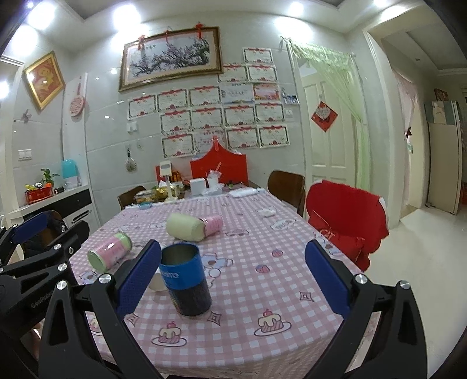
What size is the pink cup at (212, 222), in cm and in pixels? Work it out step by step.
True size ≈ 5.3 cm
Endpoints: (210, 215), (215, 232)
Size in pixels = sqrt((215 - 210)^2 + (232 - 215)^2) = 18 px
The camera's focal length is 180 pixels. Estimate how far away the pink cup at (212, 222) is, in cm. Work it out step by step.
Distance from the camera = focal length * true size / size in pixels = 180 * 5.3 / 18 = 53.0 cm
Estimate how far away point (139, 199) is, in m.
1.026
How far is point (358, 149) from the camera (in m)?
1.709
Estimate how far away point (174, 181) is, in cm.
135.2
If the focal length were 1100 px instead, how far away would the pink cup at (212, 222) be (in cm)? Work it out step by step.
Distance from the camera = focal length * true size / size in pixels = 1100 * 5.3 / 18 = 323.9 cm
